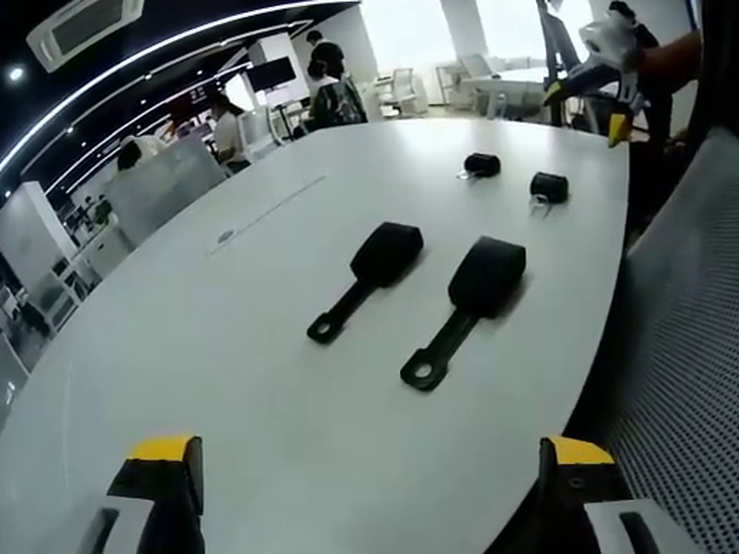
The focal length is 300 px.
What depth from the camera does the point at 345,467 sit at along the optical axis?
0.176m

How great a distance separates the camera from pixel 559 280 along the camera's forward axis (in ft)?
0.794

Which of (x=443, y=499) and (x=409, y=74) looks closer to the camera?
(x=443, y=499)

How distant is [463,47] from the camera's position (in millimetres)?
2978

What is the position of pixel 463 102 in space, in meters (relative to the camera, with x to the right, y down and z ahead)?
(1.266, -2.390, 3.478)

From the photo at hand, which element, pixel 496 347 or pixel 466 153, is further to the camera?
pixel 466 153

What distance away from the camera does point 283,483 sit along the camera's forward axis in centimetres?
17.4

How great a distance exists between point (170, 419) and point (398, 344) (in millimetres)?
247

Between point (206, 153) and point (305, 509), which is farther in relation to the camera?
point (206, 153)

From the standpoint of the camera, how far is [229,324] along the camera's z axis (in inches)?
12.85

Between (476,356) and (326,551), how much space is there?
0.177m

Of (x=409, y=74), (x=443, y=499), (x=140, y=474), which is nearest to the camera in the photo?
(x=140, y=474)

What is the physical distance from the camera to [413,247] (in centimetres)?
31.2

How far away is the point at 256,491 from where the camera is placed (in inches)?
6.73

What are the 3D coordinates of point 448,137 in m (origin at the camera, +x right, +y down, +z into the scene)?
(0.175, -0.314, 0.614)

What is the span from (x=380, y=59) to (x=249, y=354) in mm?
4779

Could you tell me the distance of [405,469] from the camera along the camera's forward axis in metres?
0.165

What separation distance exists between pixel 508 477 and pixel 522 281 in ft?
0.569

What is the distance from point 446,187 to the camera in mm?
428

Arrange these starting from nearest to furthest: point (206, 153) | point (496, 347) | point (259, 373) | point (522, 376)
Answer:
point (522, 376), point (496, 347), point (259, 373), point (206, 153)

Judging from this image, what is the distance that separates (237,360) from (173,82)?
6240mm

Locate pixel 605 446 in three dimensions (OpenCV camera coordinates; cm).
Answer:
(15.4, 10.7, 12.8)

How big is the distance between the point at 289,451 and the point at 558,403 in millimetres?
197
